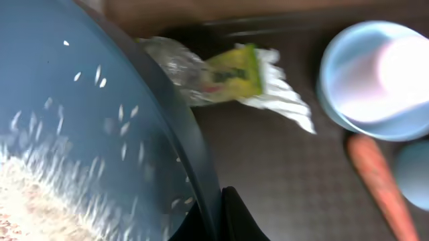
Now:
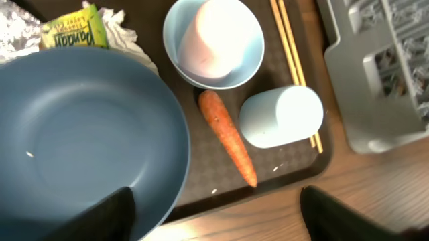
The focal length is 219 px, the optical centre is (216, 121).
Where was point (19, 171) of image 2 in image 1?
hidden
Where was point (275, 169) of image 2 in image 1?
out of view
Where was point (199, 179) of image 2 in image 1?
[340, 234]
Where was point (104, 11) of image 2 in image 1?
[258, 51]
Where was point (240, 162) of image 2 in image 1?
[400, 225]
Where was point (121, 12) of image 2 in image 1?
[274, 52]
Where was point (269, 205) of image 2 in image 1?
out of view
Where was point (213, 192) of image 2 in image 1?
out of view
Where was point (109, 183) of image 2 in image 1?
hidden
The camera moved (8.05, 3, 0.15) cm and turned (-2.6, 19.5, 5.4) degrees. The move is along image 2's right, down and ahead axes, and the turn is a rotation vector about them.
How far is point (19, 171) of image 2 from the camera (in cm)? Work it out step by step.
Match in image 1: hidden, so can't triangulate
Depth ≈ 21.7 cm
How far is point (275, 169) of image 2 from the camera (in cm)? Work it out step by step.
Match in image 1: out of view, so can't triangulate
Depth ≈ 30.1 cm
